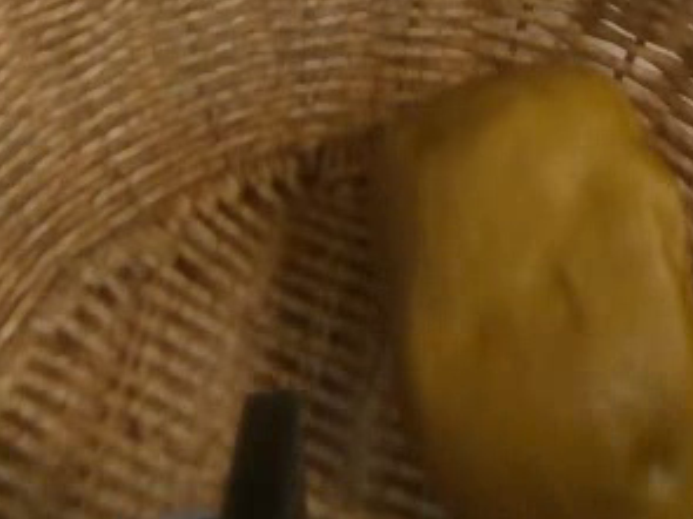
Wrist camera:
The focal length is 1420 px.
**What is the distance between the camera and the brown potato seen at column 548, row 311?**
25.3cm.

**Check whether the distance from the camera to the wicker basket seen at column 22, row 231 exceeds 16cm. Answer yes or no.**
Yes.

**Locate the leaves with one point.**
I can't tell, because I don't see any leaves.

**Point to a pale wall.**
I can't find the pale wall in this picture.

